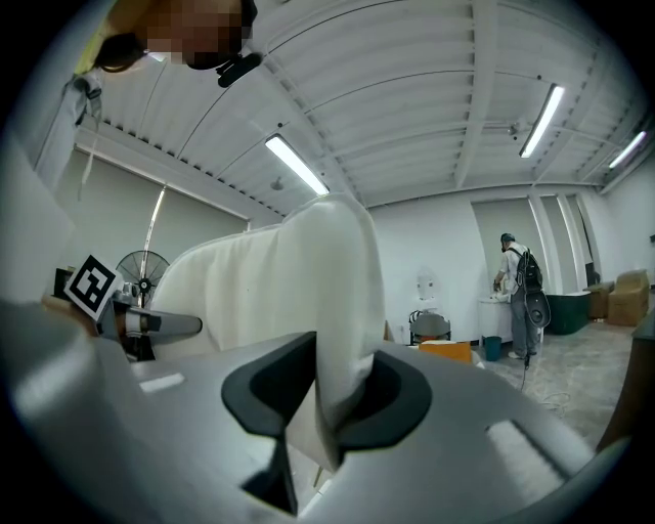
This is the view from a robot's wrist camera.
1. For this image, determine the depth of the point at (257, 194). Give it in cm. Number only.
276.2
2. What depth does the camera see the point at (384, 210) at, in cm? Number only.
291.2
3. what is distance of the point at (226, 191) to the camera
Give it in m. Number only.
2.373
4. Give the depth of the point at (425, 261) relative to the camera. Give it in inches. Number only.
95.0
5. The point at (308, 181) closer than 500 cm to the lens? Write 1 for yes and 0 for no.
1
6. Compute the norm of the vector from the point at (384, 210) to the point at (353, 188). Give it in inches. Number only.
30.1
